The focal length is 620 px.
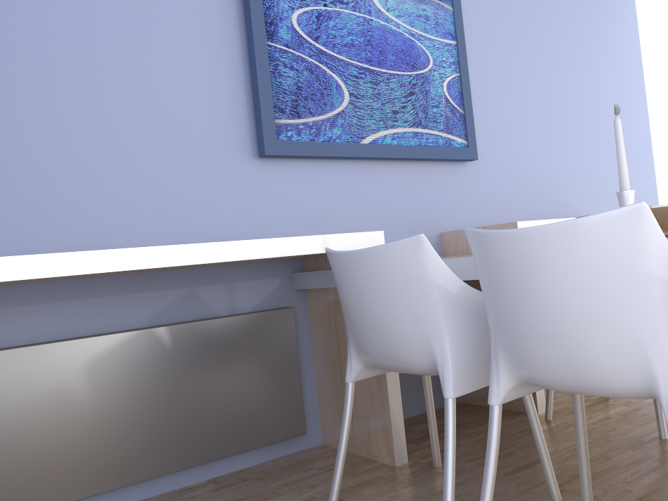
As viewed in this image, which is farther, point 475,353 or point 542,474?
point 542,474

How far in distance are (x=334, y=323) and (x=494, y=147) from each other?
1528 millimetres

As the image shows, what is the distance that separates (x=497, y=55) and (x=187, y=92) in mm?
1891

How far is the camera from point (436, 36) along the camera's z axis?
3077mm

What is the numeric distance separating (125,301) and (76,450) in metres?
0.50

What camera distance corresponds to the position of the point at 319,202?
2671mm

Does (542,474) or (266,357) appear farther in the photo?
(266,357)

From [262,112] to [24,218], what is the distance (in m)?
0.96

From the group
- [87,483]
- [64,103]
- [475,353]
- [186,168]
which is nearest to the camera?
[475,353]

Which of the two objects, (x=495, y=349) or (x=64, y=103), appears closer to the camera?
(x=495, y=349)

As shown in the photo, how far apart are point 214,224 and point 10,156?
2.39 ft

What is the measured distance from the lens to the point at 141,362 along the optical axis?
209 cm

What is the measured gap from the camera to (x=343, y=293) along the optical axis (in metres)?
1.85

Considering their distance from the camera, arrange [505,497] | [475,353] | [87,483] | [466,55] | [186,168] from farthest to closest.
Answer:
1. [466,55]
2. [186,168]
3. [87,483]
4. [505,497]
5. [475,353]

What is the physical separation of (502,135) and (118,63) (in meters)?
2.08

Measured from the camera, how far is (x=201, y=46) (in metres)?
2.40

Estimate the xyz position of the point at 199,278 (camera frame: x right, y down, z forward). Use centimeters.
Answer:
(-50, 11, 232)

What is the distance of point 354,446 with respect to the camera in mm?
2399

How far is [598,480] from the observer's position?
6.24ft

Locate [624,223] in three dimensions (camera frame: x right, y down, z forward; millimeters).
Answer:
(534, -50, 1150)

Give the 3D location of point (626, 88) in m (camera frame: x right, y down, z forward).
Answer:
(1.99, -1.10, 4.24)

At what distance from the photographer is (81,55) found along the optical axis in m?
2.13

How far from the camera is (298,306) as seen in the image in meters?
2.57
